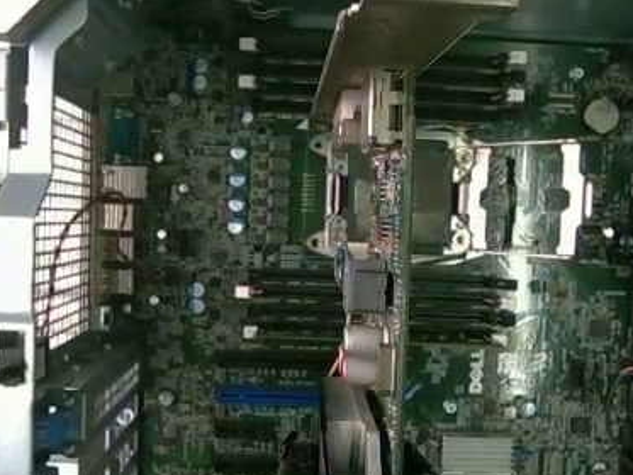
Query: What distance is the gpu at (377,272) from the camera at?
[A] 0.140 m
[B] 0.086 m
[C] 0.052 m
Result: [A]
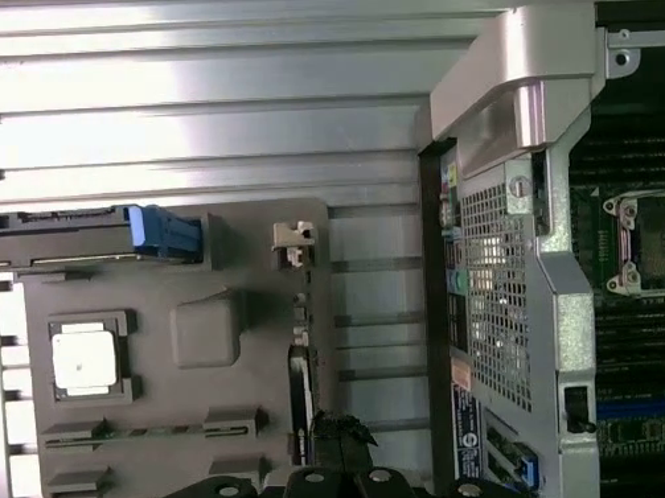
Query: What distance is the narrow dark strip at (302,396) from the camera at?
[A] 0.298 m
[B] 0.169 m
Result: [A]
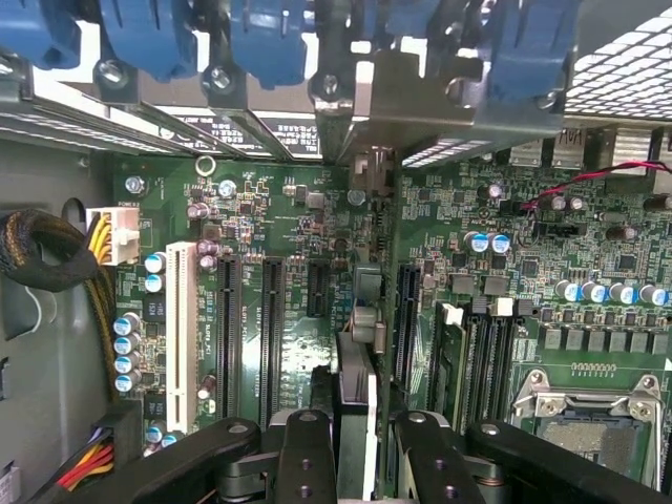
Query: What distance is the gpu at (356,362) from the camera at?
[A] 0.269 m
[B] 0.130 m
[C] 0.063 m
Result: [B]
